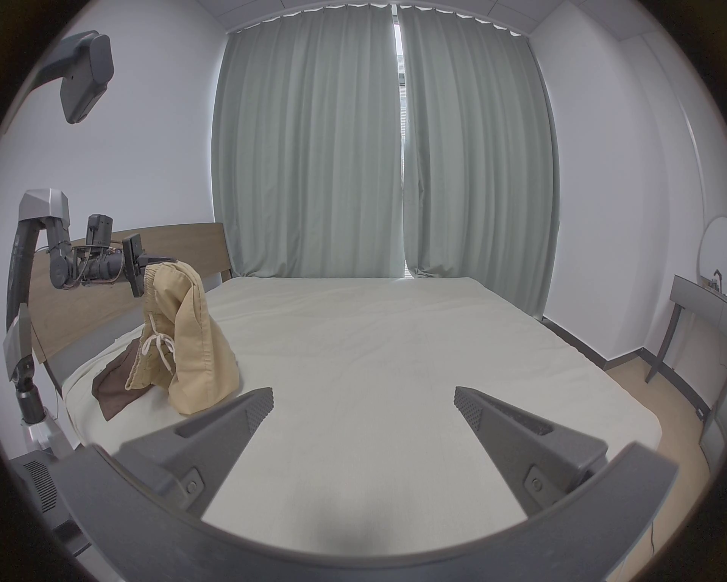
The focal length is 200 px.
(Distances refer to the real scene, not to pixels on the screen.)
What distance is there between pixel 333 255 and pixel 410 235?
581mm

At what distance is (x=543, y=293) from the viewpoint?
4.476 feet

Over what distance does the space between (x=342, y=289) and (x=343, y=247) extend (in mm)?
386

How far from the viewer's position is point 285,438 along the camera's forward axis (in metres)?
0.308

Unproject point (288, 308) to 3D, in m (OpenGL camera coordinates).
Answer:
(-0.354, -0.081, -0.898)

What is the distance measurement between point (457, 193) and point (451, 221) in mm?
209

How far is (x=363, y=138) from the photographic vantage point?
1.143 metres

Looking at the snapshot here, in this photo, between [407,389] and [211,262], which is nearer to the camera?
[407,389]

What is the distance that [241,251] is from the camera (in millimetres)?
1443

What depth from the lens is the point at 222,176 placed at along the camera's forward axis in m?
1.197

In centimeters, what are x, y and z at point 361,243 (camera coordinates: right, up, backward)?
(-1.3, 34.8, -140.5)

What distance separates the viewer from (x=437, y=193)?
1216 millimetres

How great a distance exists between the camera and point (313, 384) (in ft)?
1.493

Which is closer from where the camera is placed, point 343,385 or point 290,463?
point 290,463

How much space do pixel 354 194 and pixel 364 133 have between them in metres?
0.449

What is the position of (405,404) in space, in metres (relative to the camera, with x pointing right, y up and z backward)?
(0.093, -0.246, -0.390)

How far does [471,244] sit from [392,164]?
32.49 inches

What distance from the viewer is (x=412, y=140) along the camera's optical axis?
3.669 feet

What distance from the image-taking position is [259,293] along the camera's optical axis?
3.650 feet

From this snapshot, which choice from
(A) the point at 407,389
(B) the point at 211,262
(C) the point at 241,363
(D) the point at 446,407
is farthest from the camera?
(B) the point at 211,262

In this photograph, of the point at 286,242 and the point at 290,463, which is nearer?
the point at 290,463

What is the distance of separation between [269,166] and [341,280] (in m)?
1.024

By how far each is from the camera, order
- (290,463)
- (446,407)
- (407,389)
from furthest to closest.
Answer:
(407,389)
(446,407)
(290,463)
